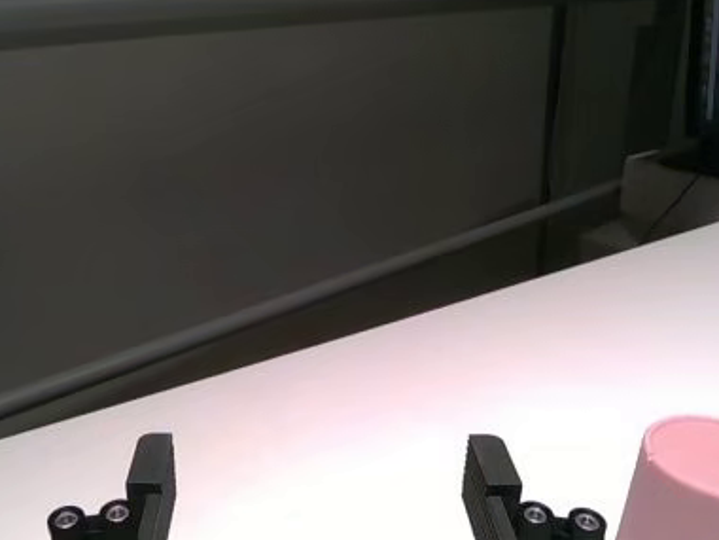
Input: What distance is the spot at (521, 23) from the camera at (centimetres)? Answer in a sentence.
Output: The camera is 135.1 centimeters from the spot at (521, 23).
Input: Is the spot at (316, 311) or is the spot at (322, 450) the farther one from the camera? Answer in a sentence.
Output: The spot at (316, 311), it's more distant.
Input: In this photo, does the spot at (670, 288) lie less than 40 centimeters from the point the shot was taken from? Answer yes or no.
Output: no
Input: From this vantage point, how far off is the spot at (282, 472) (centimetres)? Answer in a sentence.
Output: It's roughly 39.9 centimeters from the lens.
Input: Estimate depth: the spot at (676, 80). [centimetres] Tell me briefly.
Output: Close to 139.2 centimeters.
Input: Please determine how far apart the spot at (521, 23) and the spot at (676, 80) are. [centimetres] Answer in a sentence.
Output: They're about 30.1 centimeters apart.
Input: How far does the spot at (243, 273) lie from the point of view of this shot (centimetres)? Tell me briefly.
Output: Somewhere near 106.4 centimeters.
